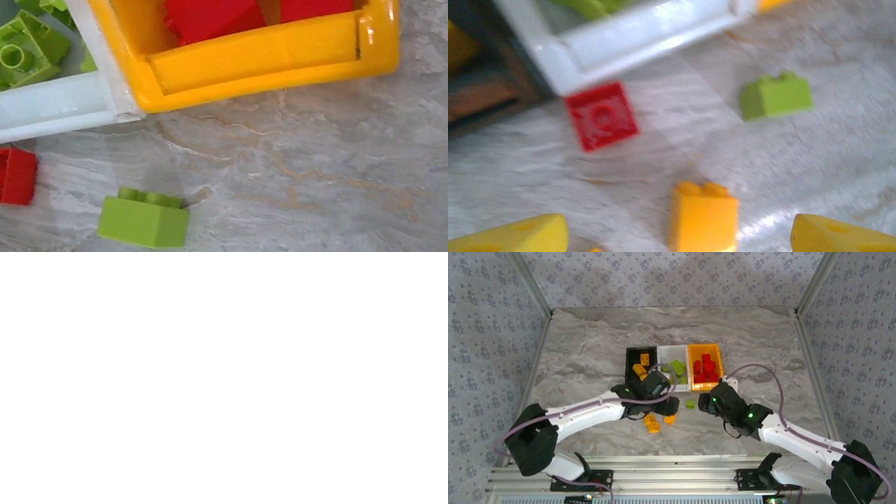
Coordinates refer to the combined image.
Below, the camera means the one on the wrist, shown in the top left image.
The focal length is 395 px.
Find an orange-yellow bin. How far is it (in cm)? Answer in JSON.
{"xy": [252, 61], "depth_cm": 16.9}
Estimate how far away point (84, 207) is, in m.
0.23
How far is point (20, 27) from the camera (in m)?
0.22
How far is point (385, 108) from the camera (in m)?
0.19
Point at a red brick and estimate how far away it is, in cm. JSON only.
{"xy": [0, 176], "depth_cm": 22.5}
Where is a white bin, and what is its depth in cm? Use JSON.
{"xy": [31, 120], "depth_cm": 20.9}
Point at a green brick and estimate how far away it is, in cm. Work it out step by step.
Position in the image: (143, 219)
Edge pixels: (102, 211), (186, 226)
Span in pixels = sqrt((186 - 102)^2 + (226 - 211)^2) = 85 px
Actual span ≈ 4.2 cm
Distance = focal length * actual span / span in pixels = 395 * 4.2 / 85 = 19.5 cm
